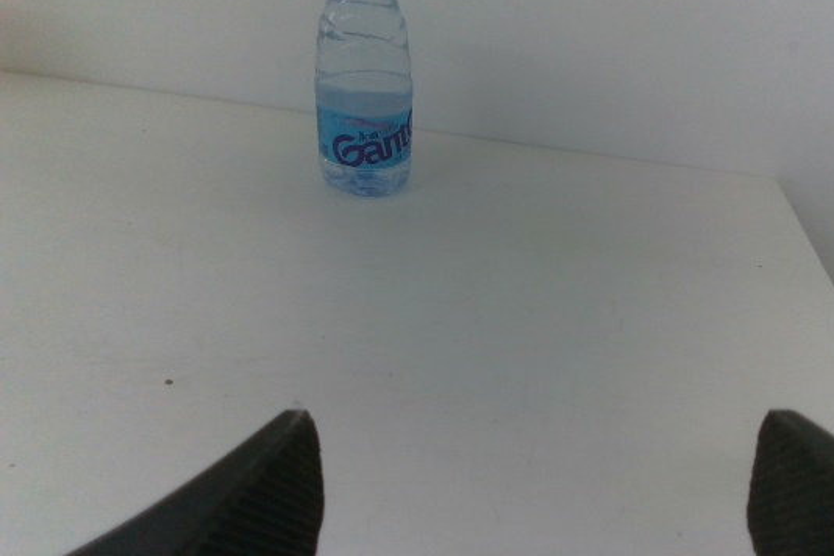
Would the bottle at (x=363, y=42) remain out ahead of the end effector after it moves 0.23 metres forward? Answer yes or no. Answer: Yes.
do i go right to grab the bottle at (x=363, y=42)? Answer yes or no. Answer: No.
